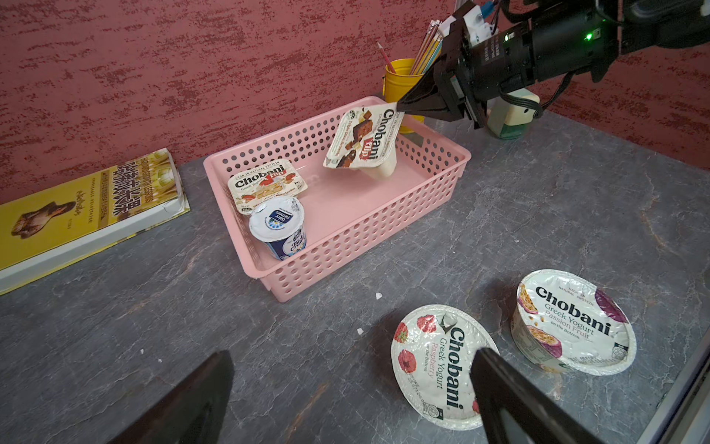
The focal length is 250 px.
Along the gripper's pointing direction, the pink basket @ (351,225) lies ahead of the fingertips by 0.202 meters.
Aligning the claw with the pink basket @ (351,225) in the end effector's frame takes 0.001 meters to the left and 0.053 meters down.
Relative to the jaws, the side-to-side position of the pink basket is 0.001 meters to the left.
